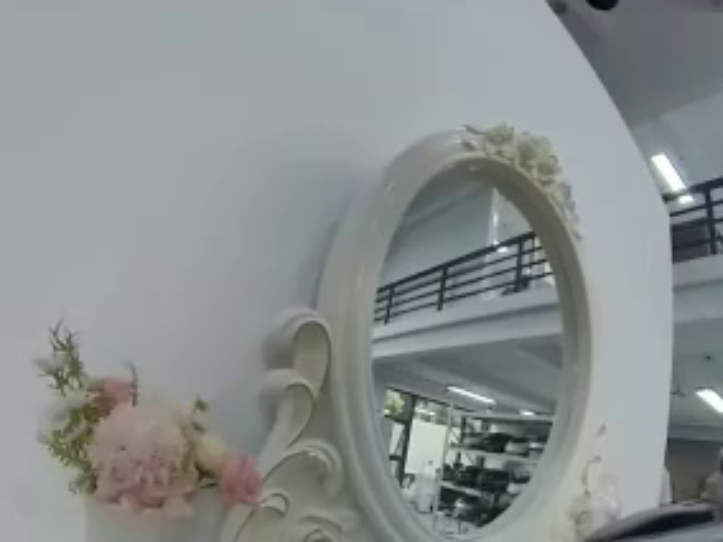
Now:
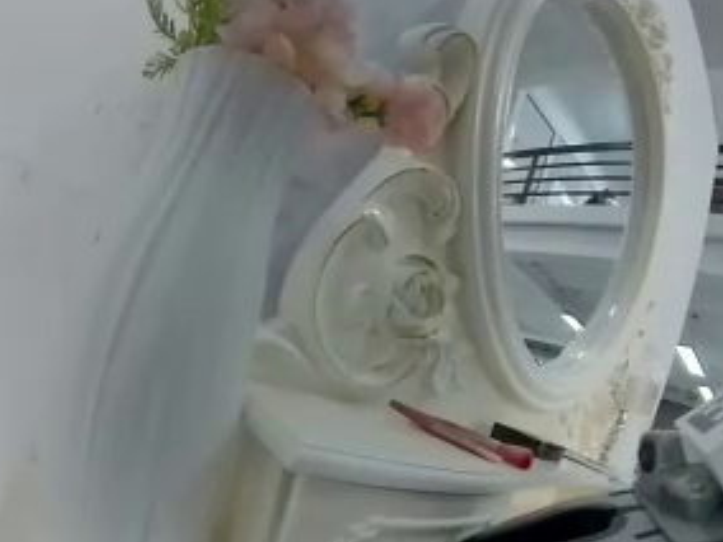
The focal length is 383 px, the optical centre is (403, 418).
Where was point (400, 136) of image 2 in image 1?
[237, 494]
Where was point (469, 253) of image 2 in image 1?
[360, 491]
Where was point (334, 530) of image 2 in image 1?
out of view
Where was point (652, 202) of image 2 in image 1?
[582, 333]
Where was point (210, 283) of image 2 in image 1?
out of view
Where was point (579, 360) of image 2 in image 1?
[525, 511]
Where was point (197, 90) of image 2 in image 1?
[94, 527]
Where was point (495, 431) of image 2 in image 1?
out of view
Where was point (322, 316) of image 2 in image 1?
out of view
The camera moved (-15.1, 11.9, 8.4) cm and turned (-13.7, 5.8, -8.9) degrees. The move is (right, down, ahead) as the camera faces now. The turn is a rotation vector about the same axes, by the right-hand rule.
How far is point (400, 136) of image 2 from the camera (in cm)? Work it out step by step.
Match in image 1: (237, 494)
Lens distortion: too large to triangulate
Depth ≈ 16.9 cm
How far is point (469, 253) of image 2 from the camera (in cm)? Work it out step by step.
Match in image 1: (360, 491)
Lens distortion: too large to triangulate
Depth ≈ 32.3 cm
